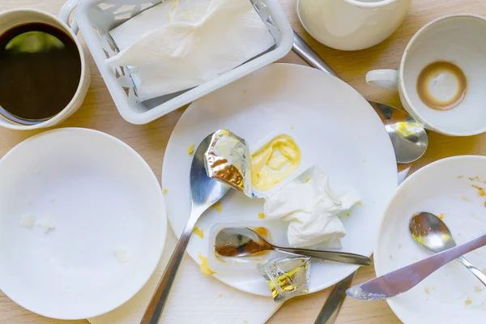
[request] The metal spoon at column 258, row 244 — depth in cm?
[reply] 62.0 centimeters
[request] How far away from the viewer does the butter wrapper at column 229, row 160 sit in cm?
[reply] 60.4 centimeters
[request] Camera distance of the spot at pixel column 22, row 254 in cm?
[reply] 62.1 centimeters
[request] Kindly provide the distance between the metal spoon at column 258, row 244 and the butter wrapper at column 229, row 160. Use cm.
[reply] 7.9 centimeters
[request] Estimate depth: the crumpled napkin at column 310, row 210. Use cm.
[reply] 59.5 centimeters
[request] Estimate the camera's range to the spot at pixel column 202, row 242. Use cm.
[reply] 62.1 centimeters
